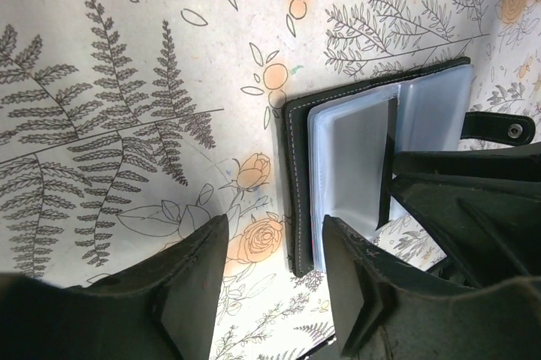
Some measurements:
The card holder seen at (x=485, y=125) is positioned to the gripper's right.
In the pointing direction, the distance still to close between the jaws and the card holder seen at (x=485, y=125) is 101 mm.
